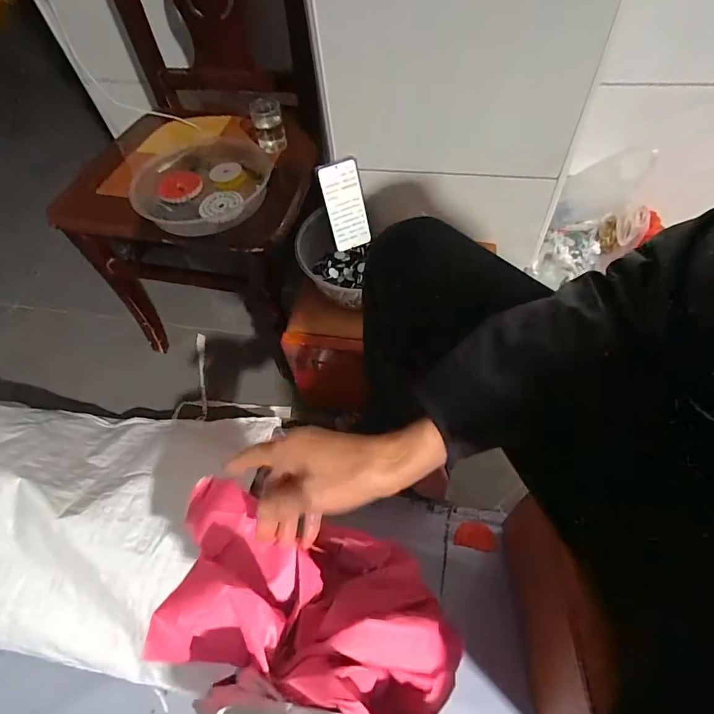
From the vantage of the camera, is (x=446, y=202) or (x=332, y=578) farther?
(x=446, y=202)

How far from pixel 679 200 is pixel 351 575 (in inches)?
50.41

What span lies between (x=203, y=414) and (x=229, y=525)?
22.55 inches

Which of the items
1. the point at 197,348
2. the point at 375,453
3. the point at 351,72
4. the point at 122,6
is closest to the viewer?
the point at 375,453

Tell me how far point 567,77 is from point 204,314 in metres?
1.004

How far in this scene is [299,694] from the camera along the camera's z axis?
299 mm

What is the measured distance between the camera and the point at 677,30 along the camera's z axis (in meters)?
0.755

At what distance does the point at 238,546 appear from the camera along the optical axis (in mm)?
413

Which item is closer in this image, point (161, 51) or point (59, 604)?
point (59, 604)

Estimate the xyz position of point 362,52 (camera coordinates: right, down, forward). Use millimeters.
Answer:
(7, -428, 605)

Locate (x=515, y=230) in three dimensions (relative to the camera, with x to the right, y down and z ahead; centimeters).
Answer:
(30.2, -24.1, 81.9)

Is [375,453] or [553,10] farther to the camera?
[553,10]

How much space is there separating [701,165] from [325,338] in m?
1.056

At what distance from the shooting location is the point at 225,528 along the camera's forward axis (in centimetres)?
42.2

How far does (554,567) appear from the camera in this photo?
76.4 cm

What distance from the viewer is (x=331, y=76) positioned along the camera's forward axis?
2.043 ft

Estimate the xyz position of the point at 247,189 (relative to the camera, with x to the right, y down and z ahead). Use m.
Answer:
(-0.186, -0.284, 0.726)

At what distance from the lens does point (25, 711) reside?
0.694 meters

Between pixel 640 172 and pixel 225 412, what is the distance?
99.2 centimetres

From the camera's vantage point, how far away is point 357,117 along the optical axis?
27.02 inches

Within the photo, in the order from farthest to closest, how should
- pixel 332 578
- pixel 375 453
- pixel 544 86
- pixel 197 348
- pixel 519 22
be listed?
1. pixel 197 348
2. pixel 544 86
3. pixel 519 22
4. pixel 332 578
5. pixel 375 453

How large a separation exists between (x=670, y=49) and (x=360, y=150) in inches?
24.07

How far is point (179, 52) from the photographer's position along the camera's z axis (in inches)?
33.33
